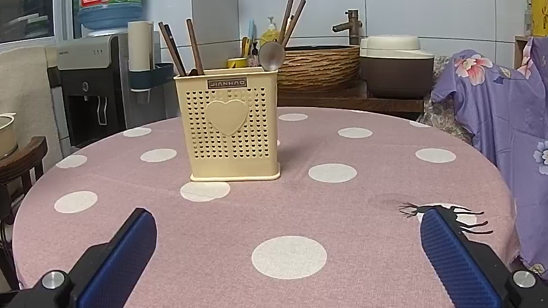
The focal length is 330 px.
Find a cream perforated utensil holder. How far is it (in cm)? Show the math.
Position in the image: (231, 125)
Endpoints: (183, 126), (276, 123)
Apparent span = sqrt((276 - 183)**2 + (126 - 123)**2) = 93 px
Physical span ~ 13.1 cm
Distance from the camera = focal length * physical span / apparent span = 330 * 13.1 / 93 = 46.5 cm
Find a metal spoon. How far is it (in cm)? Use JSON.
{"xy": [272, 56], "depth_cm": 43.8}
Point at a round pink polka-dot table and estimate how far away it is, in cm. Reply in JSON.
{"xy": [287, 229], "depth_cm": 34.3}
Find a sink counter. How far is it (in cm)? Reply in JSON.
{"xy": [341, 84], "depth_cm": 111.0}
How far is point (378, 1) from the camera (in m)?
1.332
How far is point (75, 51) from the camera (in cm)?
97.9
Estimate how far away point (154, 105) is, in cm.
119.7
